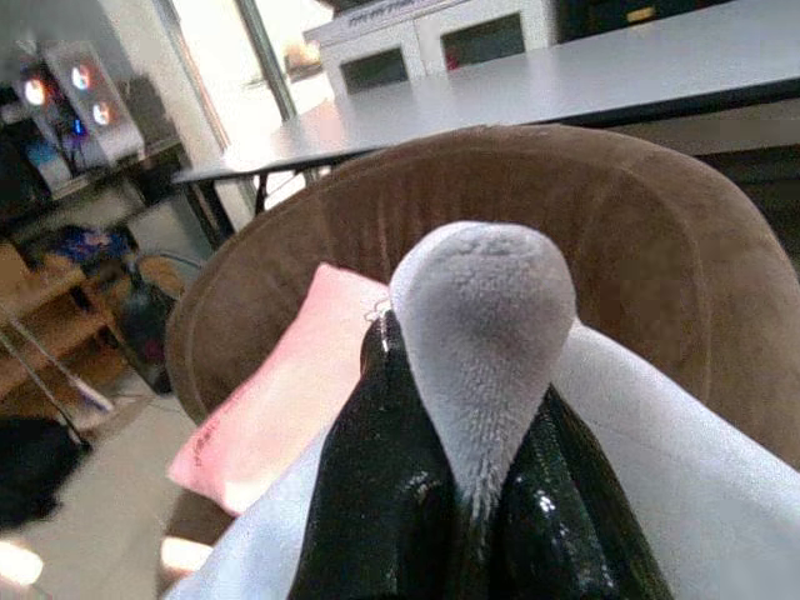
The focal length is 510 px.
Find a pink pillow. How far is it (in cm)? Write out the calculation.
Pixel: (254, 436)
Edge pixels: (209, 497), (372, 281)
Size in the image = sqrt((372 - 209)^2 + (497 - 281)^2) = 271 px
Actual size ≈ 35.8 cm
Depth = focal length * actual size / size in the image = 510 * 35.8 / 271 = 67.4 cm
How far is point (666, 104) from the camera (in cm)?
67.6
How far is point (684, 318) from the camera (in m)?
0.45
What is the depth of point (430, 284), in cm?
6.3
